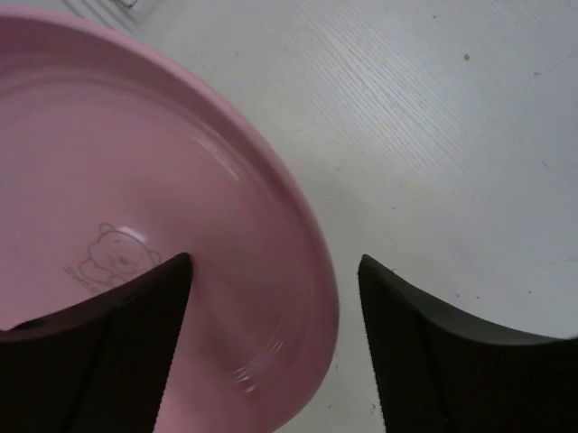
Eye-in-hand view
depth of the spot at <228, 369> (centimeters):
17
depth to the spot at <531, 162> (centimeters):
38
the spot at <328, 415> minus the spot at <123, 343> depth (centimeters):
37
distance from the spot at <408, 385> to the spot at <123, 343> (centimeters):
7
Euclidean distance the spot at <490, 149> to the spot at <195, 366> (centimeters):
38
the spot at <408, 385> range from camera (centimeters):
9
